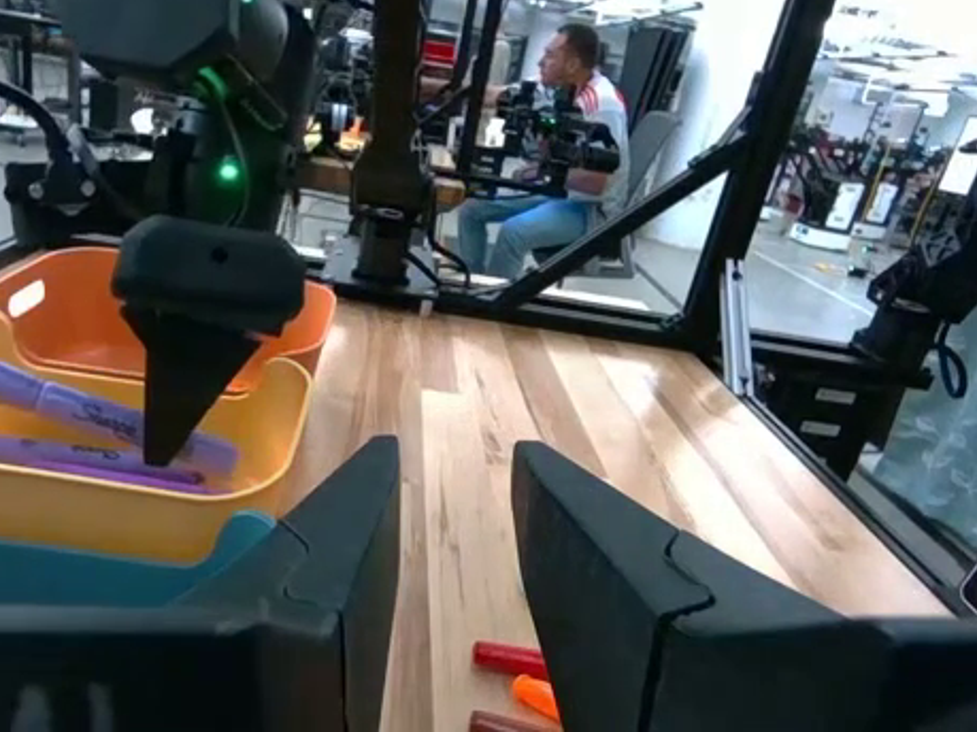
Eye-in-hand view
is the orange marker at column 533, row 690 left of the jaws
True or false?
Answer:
False.
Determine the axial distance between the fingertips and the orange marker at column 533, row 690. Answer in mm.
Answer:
139 mm.
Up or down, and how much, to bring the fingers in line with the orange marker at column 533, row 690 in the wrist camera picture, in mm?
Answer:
190 mm down.
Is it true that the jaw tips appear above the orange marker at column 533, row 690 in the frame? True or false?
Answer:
True.
